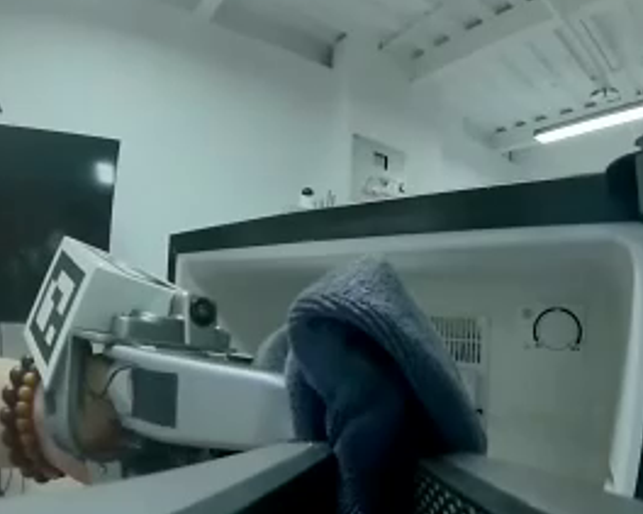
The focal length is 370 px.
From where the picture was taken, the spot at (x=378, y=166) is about 241.6 centimetres away.
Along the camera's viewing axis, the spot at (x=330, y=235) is 21.7 centimetres out.
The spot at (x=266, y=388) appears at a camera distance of 11.8 centimetres.
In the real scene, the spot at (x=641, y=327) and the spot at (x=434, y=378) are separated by 9.2 centimetres, point to point.
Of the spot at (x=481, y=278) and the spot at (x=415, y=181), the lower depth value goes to the spot at (x=481, y=278).
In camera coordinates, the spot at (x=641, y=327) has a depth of 10.7 centimetres.
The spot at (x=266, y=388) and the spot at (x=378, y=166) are 242.1 centimetres apart.
